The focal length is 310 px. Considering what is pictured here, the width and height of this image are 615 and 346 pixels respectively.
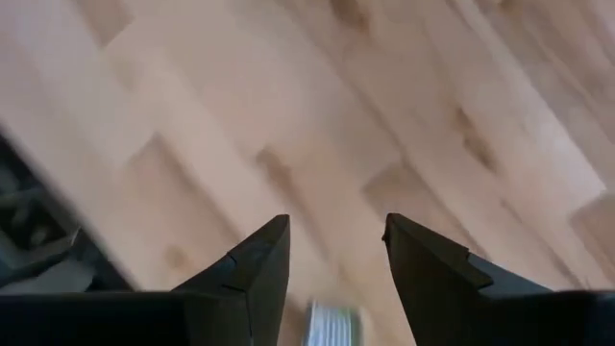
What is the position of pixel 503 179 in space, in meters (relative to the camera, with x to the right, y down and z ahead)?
(0.128, 0.003, 0.211)

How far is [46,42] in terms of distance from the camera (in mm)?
221

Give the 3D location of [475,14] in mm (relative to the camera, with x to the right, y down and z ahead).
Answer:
(103, -102, 198)

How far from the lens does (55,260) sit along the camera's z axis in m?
0.213

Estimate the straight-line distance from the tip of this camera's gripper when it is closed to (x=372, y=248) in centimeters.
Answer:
12.4

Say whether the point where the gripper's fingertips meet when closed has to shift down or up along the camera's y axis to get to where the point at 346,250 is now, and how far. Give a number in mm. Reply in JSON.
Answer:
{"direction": "down", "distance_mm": 36}

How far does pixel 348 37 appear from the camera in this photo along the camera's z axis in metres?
0.206

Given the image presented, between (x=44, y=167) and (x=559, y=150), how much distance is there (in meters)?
0.368

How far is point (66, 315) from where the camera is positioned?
35 mm

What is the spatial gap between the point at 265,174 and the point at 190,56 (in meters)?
0.097

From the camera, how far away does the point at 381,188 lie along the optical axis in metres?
0.217

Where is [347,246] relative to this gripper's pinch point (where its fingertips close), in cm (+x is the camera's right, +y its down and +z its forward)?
(1.4, 3.4, 11.5)

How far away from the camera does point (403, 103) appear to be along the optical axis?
209 mm

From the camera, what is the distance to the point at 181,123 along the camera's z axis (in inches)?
8.71

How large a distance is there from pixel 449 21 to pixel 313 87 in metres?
0.097

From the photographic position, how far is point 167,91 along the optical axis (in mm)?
219

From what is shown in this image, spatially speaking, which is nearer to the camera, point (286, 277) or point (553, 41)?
point (286, 277)

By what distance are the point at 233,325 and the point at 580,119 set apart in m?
0.248

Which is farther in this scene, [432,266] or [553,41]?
[553,41]

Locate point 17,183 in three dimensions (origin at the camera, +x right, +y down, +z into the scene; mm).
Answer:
(-223, 7, 232)

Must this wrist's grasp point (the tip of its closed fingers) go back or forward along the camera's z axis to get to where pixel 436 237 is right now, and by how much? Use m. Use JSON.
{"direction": "back", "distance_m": 0.024}

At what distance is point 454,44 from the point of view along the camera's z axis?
0.201 meters

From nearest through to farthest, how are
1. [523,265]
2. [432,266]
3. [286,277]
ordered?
[432,266]
[286,277]
[523,265]

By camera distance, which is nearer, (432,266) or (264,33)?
(432,266)

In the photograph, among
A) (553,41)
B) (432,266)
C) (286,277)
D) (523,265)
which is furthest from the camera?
(523,265)

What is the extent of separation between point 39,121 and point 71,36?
0.221 ft

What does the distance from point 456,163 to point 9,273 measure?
0.290 metres
